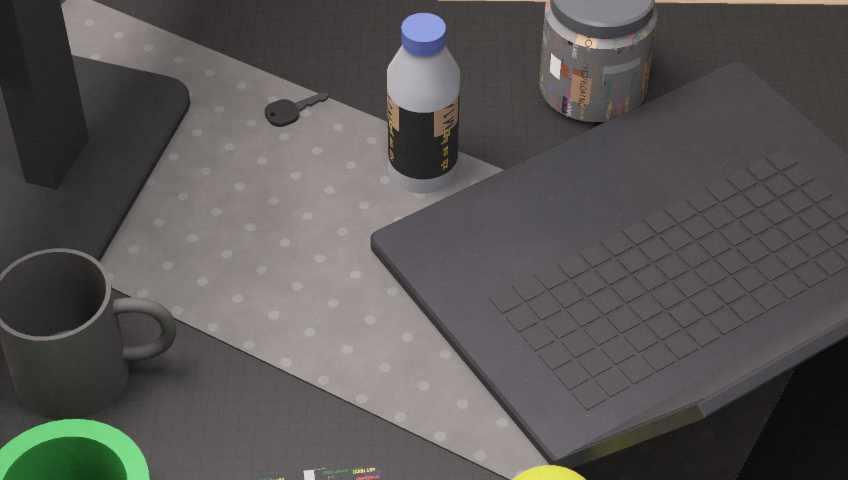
The camera sees the key near (290, 109) at a depth of 125.1 cm.
As the crow flies, the mug near (81, 354) to pixel (64, 251) is 7.2 cm.
A straight line from the laptop near (639, 266) to the key near (290, 109) would be 30.0 cm long.
The z-distance from the camera to the bottle near (423, 108) is 113.4 cm.
The 3D distance between the bottle near (423, 108) and pixel (597, 109) comes to 16.4 cm.
The mug near (81, 354) has a depth from the camera of 102.4 cm.
